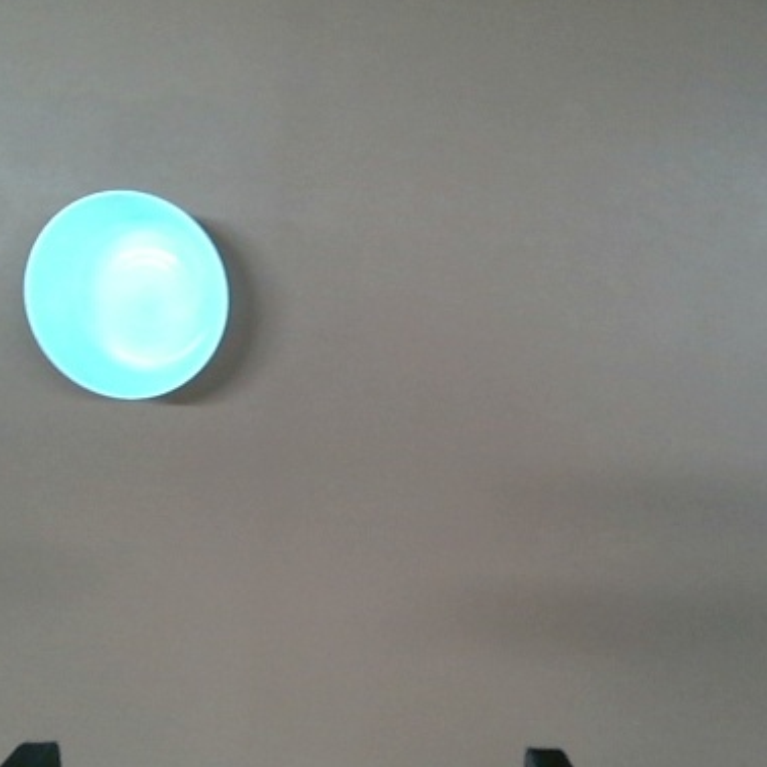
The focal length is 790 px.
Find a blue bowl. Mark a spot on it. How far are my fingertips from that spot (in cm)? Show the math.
Where the fingertips would meet: at (300, 765), depth ≈ 16.4 cm
Blue bowl: at (124, 283), depth ≈ 48.9 cm
Forward = object depth − fingertip depth = 48.9 − 16.4 = 32.5 cm
Right of the fingertips ≈ -13.1 cm
Down from the fingertips ≈ -18.3 cm
Distance = √(forward² + right² + down²) = √(32.5² + (-13.1)² + (-18.3)²) = 39.5 cm
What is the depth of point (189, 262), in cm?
48.3
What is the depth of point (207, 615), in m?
0.543
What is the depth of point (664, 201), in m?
0.472
